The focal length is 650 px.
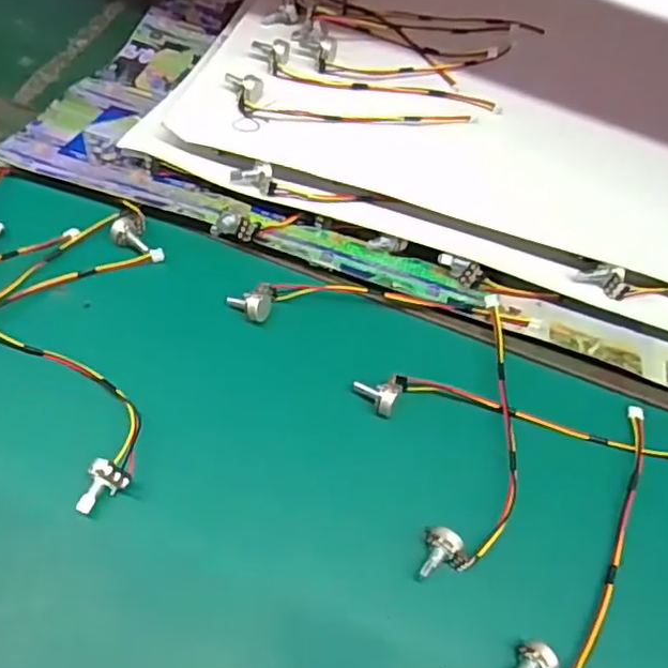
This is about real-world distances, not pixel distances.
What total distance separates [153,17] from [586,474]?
1.547 ft

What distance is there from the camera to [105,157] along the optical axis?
0.42 metres

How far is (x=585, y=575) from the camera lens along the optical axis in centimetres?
31.2

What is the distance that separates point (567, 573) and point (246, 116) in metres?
0.32

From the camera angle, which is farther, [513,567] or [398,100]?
[398,100]

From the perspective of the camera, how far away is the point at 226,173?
397mm

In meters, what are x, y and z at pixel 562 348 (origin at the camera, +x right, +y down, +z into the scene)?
(0.130, 0.008, 0.373)

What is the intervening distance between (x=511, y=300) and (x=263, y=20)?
0.904 feet

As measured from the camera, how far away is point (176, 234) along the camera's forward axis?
1.289 feet

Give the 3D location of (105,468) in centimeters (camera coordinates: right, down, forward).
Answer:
(-10.6, 6.2, 30.2)

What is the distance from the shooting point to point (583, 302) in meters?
0.39

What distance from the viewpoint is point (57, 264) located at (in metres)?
0.38

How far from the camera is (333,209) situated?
0.40 m

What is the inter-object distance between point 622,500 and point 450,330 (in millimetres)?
125

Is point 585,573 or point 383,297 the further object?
point 383,297

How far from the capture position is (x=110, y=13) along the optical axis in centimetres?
53.0

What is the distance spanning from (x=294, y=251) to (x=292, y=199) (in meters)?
0.03

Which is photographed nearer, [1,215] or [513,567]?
[513,567]

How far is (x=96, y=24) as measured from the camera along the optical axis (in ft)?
1.71

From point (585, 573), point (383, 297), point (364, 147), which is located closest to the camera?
point (585, 573)

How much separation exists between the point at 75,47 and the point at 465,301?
1.196ft

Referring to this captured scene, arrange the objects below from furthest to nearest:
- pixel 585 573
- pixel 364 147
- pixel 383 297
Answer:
pixel 364 147, pixel 383 297, pixel 585 573

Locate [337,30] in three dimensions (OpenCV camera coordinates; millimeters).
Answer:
(3, -214, 457)
